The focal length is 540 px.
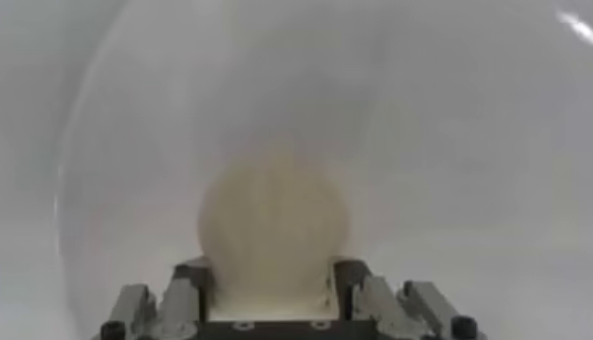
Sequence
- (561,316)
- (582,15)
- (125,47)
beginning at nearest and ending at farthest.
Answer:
(125,47) → (582,15) → (561,316)

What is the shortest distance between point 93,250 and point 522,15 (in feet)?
0.713

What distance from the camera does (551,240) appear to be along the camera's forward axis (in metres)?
0.263

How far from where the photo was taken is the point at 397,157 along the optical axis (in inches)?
9.96

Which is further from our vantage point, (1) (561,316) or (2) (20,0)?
(1) (561,316)

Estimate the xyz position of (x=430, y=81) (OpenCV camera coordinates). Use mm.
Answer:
(60, -40, 247)

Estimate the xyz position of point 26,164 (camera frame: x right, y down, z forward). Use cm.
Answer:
(-12.8, -0.3, 24.4)

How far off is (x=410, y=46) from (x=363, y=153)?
0.171 ft

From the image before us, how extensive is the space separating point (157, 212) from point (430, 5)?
0.502 ft

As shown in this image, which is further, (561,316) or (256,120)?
(561,316)

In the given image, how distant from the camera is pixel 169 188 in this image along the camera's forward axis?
244 mm

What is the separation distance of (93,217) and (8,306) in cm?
7.2

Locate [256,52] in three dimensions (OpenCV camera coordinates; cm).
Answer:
(-1.8, -5.2, 23.5)

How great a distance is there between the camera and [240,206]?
0.232 m

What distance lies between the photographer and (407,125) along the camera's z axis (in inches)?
9.86

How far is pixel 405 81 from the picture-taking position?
0.246 metres

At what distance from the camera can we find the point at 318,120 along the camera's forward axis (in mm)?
246

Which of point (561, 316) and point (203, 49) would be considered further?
point (561, 316)

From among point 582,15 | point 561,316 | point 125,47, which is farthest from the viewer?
point 561,316

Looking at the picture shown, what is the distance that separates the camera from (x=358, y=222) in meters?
0.257

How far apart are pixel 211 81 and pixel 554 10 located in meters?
0.154

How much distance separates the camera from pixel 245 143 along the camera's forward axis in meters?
0.245

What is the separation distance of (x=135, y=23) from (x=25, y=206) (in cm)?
10.5
